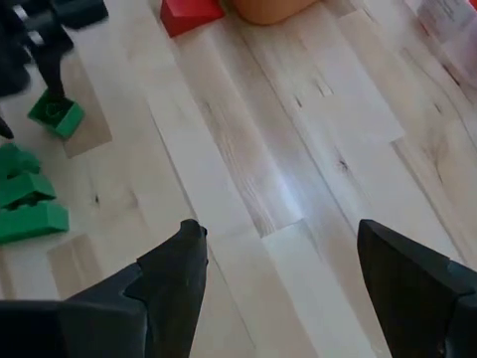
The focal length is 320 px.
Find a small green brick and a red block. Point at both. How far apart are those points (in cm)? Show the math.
Small green brick: pixel (25, 189), depth ≈ 26.7 cm
Red block: pixel (184, 14), depth ≈ 32.8 cm
Offset across the image ≈ 21.5 cm
Depth offset = 32.8 − 26.7 = 6.1 cm
Distance = √(offset across the image² + depth offset²) = √(21.5² + 6.1²) = 22.3 cm
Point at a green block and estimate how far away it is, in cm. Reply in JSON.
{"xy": [32, 222], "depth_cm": 26.0}
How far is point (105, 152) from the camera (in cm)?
30.9
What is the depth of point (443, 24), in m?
0.327
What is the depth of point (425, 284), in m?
0.069
